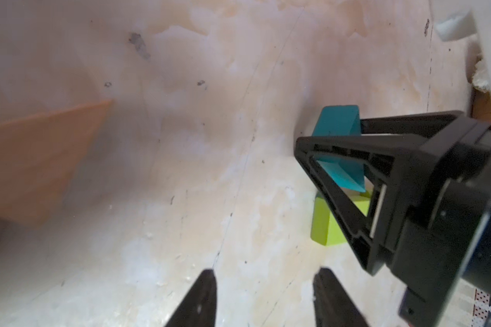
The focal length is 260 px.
Query: how to center the jaws on the tan triangle? left or right, up or down, how much
Answer in mm. Positive means left and up.
Result: (+69, +50)
